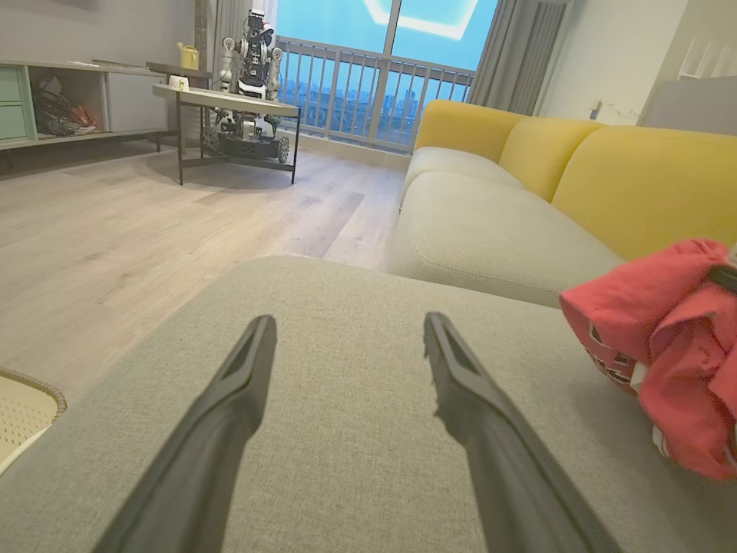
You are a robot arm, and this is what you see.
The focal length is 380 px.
1. Check whether the distance from the camera to pixel 494,502 exceeds 0.4 feet. (yes/no)
no
2. Could you work out the distance between pixel 312,417 and pixel 698,102?
roughly 6.0 feet
3. Between pixel 494,502 and pixel 385,142, what's the distance?
Around 13.7 feet, point to point.
